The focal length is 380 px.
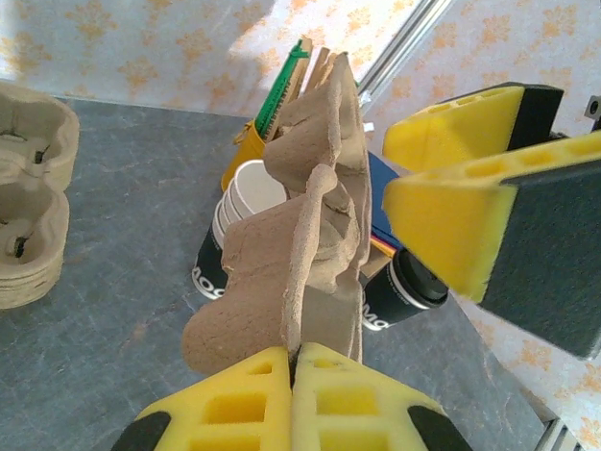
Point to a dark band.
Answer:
[211, 261]

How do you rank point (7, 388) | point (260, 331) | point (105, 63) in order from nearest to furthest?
point (260, 331) < point (7, 388) < point (105, 63)

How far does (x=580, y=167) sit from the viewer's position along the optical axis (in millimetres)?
86

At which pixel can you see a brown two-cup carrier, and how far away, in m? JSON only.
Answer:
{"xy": [314, 224], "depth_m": 0.116}

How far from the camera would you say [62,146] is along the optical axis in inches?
13.81

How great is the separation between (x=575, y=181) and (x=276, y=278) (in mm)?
86

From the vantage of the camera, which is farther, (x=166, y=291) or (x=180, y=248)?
(x=180, y=248)

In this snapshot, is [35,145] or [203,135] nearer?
[35,145]

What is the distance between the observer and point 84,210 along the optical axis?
0.42 m

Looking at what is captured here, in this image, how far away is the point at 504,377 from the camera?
65.2cm

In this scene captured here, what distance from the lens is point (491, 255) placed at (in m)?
0.10

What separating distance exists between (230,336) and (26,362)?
0.28 meters

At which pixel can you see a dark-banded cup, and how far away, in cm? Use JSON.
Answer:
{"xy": [403, 293], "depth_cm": 47.2}

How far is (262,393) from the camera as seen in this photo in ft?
0.23

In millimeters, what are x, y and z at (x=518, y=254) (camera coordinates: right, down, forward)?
(55, 7, 95)

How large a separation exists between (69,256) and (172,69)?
346 mm

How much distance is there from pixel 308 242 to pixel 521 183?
0.184ft

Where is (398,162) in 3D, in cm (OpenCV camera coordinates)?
(4.9, -3.1, 18.8)

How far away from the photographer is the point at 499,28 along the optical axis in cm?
66.3

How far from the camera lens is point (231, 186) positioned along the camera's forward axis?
34.2 cm
